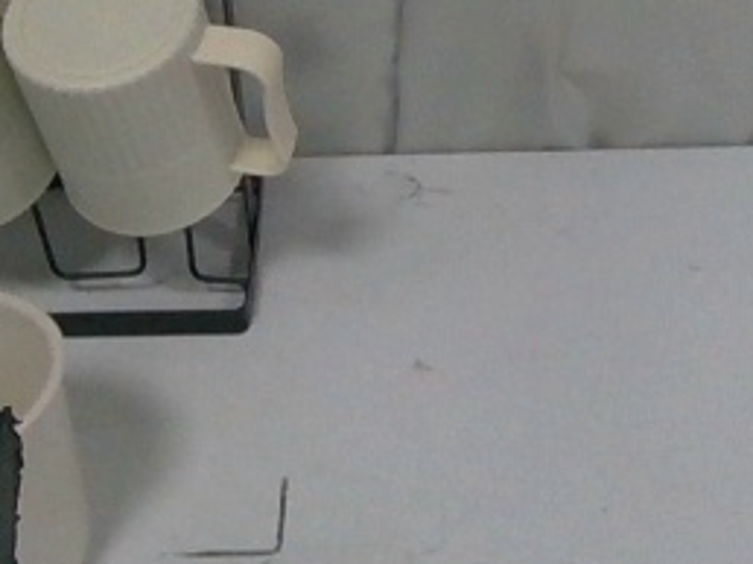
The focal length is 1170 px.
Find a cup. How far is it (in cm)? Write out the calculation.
Position in the image: (121, 59)
Opposite edges: (41, 128), (254, 33)
Span in pixels = sqrt((254 - 41)**2 + (128 - 33)**2) = 233 px
Actual span ~ 8.8 cm
Distance from the camera = focal length * actual span / span in pixels = 1170 * 8.8 / 233 = 44.2 cm
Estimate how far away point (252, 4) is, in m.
0.579
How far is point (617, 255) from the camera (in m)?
0.564
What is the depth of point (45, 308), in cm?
52.9
